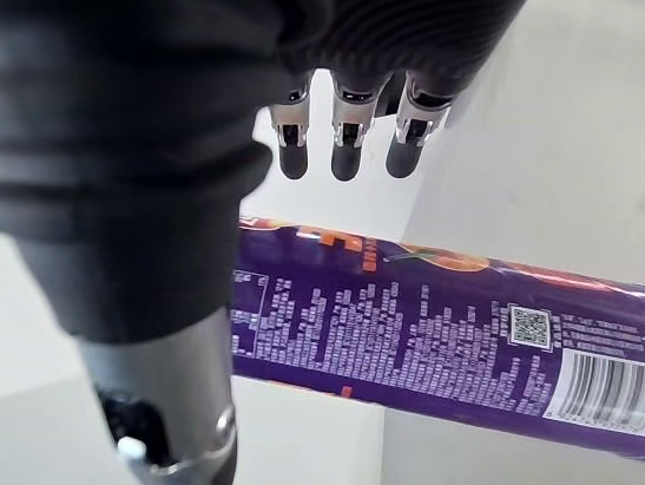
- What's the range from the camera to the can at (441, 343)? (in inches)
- The can at (441, 343) sits about 4.5in away.
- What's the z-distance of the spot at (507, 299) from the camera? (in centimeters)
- That's 12.2cm.
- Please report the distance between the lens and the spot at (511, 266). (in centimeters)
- Approximately 13.6cm.
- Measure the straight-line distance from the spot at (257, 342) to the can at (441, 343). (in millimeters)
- About 57mm apart.
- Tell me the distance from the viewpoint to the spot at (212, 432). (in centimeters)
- It's 7.3cm away.
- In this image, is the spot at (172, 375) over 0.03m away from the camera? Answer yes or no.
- yes
